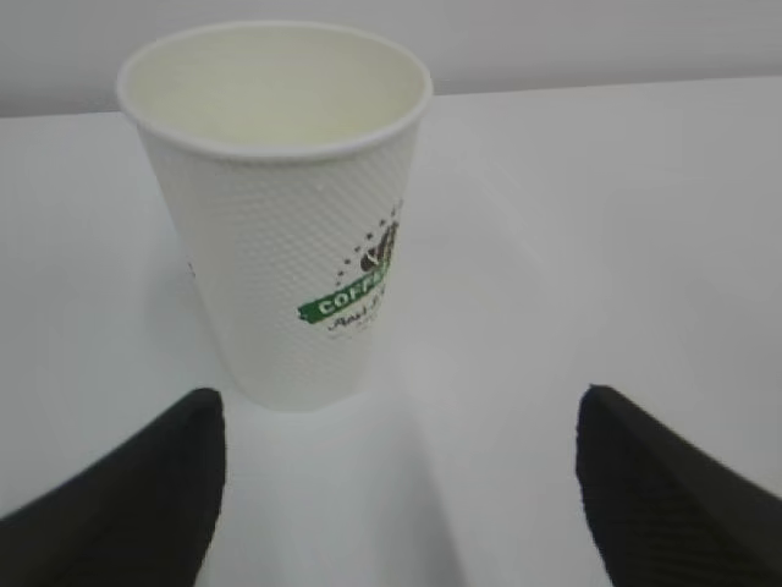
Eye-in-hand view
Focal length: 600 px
What two moves in the plane normal to the approach direction would put the TCP in line with the paper cup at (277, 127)? -> 4.4 centimetres to the left, 4.4 centimetres up
How much farther forward along the gripper's pointing direction is the paper cup than the fingertips? -> 12.3 centimetres
